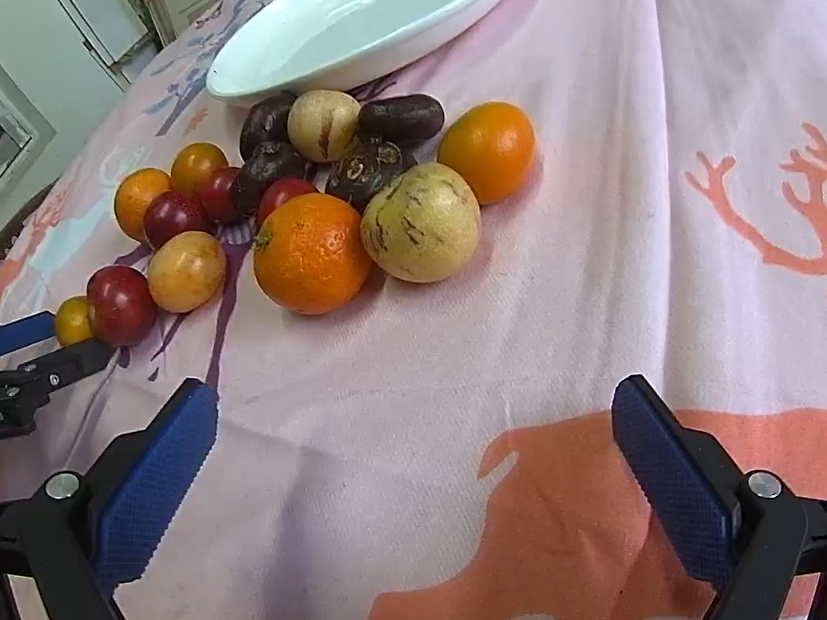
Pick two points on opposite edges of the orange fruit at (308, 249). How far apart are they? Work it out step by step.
True size ≈ 4.3 cm
Endpoints: (296, 197), (323, 313)
Size in the image = √((323 - 296)² + (313 - 197)²) = 119 px
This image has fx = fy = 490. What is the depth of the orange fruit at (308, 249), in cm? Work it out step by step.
Distance = focal length · true size / size in the image = 490 · 4.3 / 119 = 17.7 cm
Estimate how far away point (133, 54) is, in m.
1.372
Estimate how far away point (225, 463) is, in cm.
15.8
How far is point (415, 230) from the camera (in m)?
0.152
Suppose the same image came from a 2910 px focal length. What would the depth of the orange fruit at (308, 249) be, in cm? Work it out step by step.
Distance = focal length · true size / size in the image = 2910 · 4.3 / 119 = 105.2 cm
